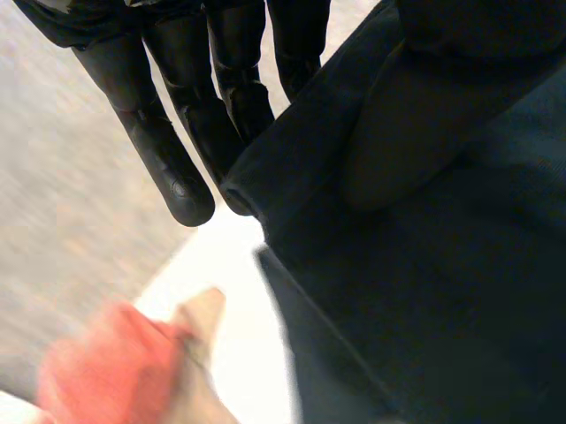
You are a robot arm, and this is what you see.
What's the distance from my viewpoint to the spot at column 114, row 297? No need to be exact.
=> 62 cm or so.
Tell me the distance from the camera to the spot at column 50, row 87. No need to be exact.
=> I'd say 53 cm.
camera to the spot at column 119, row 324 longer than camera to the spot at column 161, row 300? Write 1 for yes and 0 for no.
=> 0
